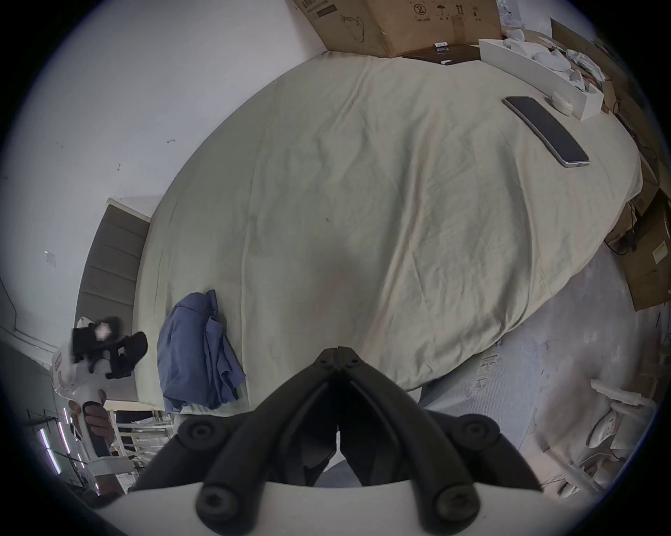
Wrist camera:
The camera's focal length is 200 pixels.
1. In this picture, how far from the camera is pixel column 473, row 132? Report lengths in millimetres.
It's roughly 170 millimetres from the lens.
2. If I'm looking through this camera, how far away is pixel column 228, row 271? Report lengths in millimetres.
Close to 278 millimetres.
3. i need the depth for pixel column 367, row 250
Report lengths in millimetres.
Estimated at 190 millimetres.
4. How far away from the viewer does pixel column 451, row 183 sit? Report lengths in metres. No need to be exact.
Roughly 0.17 metres.
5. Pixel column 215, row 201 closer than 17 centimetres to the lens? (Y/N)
N
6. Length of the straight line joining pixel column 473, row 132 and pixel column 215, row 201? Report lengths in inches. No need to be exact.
Looks like 20 inches.
